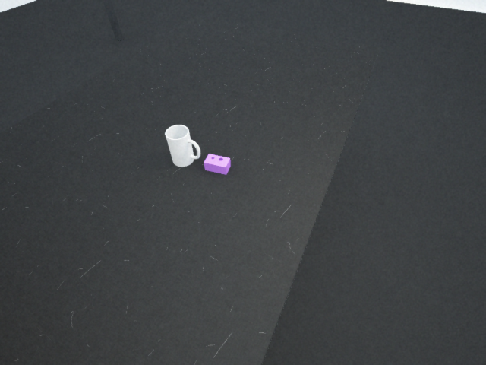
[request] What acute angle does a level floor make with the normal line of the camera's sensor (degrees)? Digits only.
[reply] 49
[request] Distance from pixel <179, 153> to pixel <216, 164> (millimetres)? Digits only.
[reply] 111
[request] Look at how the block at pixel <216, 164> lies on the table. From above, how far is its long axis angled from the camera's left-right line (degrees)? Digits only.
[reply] 17
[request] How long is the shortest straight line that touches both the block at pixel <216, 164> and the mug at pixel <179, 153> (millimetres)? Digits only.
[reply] 18
